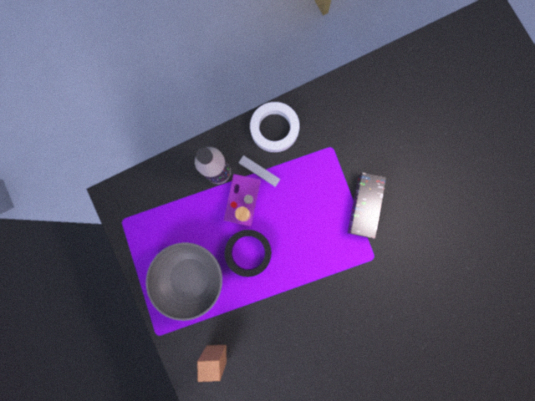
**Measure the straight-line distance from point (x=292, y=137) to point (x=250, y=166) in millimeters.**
119

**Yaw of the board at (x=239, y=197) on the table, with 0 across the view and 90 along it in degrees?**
78

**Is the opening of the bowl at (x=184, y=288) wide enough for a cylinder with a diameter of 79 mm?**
Yes

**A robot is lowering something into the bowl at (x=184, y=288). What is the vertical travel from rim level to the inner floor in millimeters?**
46

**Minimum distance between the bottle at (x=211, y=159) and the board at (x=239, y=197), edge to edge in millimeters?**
10

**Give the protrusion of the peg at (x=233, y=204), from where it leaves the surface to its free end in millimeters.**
23

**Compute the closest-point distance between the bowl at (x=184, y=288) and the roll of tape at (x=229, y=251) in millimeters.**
17

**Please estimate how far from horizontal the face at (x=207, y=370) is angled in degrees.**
0

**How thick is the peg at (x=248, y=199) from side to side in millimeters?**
20

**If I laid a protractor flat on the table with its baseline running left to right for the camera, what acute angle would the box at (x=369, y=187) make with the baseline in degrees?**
78

